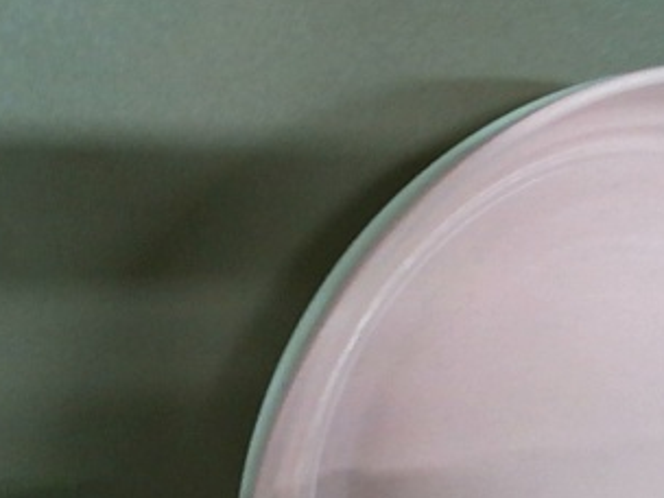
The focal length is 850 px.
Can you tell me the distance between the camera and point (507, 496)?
20.5 centimetres

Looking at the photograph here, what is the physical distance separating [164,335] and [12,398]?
0.033 metres

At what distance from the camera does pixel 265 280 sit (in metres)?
0.185

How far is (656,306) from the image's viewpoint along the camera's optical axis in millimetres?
208

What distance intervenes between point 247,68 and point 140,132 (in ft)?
0.084

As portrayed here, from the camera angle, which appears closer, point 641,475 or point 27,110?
point 27,110

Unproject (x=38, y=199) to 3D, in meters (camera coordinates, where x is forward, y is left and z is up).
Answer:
(0.166, 0.058, 0.010)

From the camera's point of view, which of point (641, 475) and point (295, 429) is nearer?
point (295, 429)

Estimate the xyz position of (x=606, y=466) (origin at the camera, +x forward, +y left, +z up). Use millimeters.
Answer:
(214, -69, -55)

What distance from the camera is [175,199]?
0.575 feet

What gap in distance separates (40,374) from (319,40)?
0.297 feet

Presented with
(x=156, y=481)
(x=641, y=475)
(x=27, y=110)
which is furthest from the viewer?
(x=641, y=475)

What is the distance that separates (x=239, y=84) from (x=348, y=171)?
3.1 cm

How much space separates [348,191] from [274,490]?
2.59 inches

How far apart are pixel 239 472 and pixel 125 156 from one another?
0.075 meters

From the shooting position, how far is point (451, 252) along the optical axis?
0.600ft

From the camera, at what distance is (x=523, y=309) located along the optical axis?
0.643 feet

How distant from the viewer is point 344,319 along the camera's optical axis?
17.0 cm

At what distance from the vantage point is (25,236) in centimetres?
16.7

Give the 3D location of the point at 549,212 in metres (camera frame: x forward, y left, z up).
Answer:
(0.189, -0.049, 0.008)

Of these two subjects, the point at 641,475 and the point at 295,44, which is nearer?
the point at 295,44

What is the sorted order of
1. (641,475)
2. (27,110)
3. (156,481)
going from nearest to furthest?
1. (27,110)
2. (156,481)
3. (641,475)

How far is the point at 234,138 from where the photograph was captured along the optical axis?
177 mm
